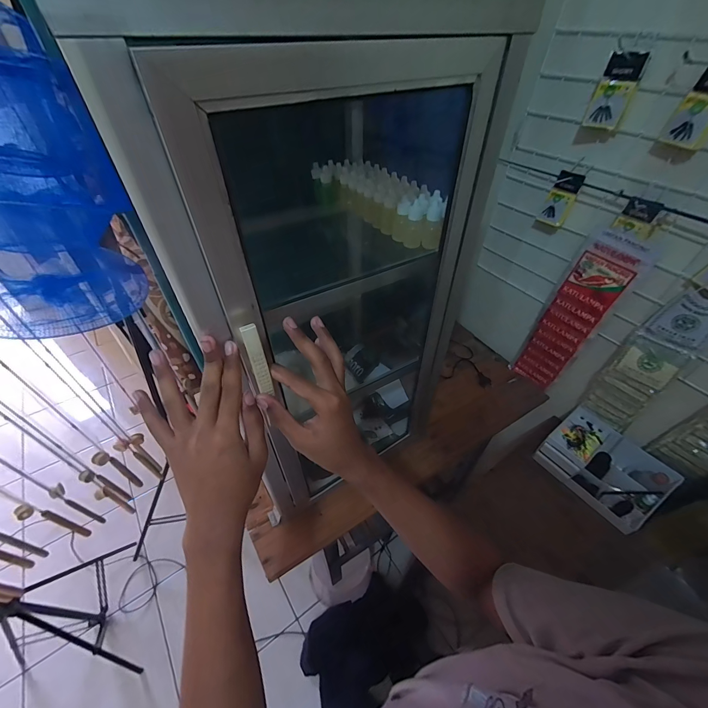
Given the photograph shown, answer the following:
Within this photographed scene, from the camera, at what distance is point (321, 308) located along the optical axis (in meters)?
0.777

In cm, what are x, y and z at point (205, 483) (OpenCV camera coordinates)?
(-12.7, 11.1, 27.6)

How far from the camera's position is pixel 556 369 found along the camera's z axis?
0.787 metres

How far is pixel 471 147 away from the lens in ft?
1.060

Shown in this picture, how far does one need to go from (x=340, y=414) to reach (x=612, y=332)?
0.677 metres

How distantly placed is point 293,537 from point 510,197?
33.80 inches

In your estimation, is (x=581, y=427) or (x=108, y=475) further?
(x=108, y=475)

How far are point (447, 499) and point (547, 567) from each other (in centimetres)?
47.6

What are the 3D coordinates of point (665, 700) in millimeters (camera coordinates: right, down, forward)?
(179, 199, 185)

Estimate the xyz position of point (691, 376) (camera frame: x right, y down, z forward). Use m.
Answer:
(0.619, 0.041, 0.589)

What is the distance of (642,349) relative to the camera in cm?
61.2

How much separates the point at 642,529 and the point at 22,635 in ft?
5.886

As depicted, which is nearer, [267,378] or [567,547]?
[267,378]

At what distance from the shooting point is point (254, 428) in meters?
0.305

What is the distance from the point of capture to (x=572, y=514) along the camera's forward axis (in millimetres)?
705

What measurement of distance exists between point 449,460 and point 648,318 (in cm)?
47.5

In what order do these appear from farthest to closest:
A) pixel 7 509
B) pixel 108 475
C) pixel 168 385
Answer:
pixel 108 475
pixel 7 509
pixel 168 385

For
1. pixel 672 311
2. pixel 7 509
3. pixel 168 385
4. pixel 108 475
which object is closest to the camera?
pixel 168 385

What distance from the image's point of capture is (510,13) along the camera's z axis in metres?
0.261

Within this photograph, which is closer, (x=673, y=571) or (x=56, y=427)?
(x=673, y=571)

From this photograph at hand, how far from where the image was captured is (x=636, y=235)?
0.590 meters

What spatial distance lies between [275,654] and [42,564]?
2.944 ft

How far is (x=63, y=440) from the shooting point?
759 millimetres
